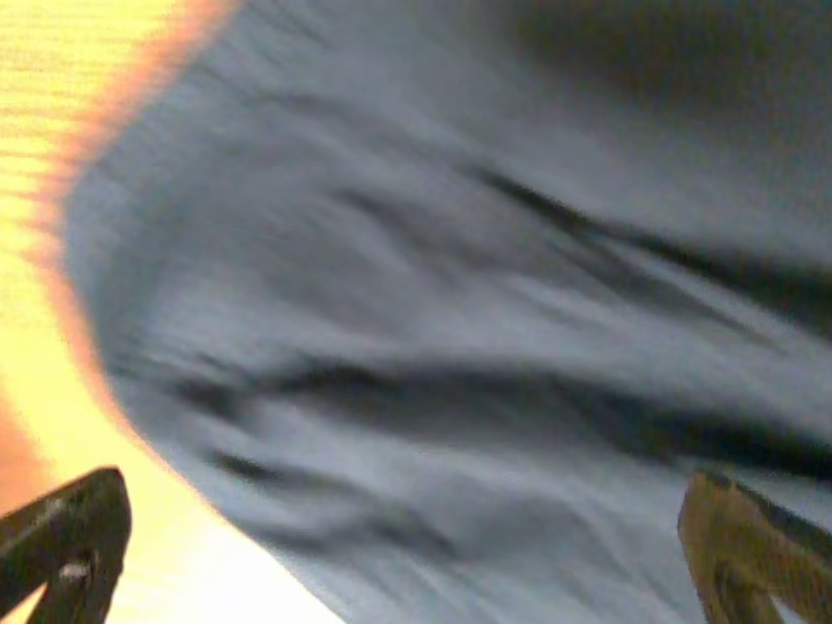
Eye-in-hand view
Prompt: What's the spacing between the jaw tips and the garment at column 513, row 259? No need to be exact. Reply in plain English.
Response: approx 166 mm

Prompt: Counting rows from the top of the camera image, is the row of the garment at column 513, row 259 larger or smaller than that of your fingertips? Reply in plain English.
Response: The row number is smaller for the garment at column 513, row 259.

